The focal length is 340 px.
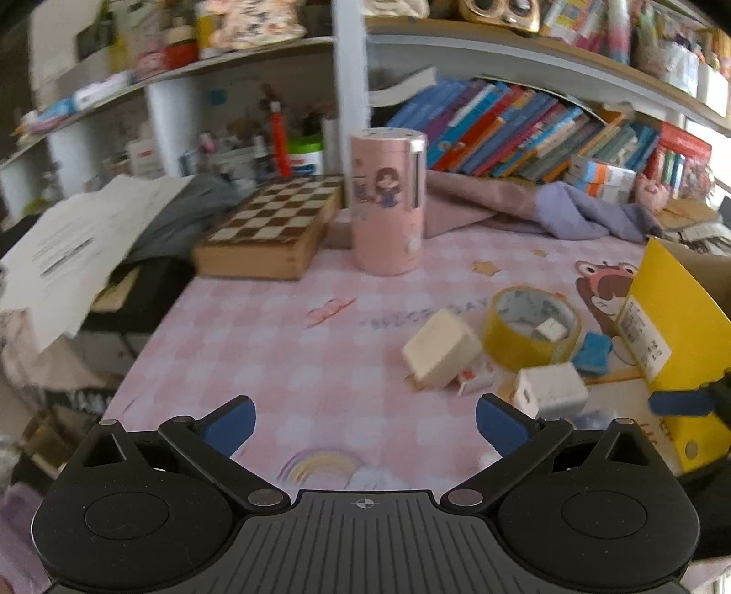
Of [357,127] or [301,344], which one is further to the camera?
[357,127]

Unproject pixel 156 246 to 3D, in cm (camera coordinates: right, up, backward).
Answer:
(-30.6, 10.1, -42.1)

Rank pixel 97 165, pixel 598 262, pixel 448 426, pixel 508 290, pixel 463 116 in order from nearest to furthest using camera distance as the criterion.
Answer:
pixel 448 426 → pixel 508 290 → pixel 598 262 → pixel 463 116 → pixel 97 165

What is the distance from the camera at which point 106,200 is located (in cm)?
49.8

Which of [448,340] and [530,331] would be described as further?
[530,331]

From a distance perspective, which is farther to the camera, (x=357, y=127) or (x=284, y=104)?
(x=284, y=104)

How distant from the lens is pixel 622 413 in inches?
9.47

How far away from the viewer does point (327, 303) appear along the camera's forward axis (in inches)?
14.80

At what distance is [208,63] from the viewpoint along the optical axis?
46.2cm

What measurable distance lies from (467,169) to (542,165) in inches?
6.44

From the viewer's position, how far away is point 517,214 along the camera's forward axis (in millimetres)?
480

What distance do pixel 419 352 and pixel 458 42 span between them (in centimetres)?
58.8

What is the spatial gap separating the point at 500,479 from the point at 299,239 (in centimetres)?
37.0

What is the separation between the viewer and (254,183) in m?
0.657

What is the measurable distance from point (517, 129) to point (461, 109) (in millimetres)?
116

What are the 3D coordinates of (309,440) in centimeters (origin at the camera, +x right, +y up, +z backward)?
(-4.5, -9.6, -24.7)

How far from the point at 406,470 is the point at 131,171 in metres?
0.873

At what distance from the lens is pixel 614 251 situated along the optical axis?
0.468 m

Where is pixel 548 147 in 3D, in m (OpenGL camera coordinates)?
(0.360, 0.335, -0.551)

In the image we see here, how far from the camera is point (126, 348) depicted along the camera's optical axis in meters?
0.961

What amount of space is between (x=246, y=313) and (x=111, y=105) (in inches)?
37.61

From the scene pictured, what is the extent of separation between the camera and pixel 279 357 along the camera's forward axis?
315mm

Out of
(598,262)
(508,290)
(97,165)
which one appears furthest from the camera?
(97,165)
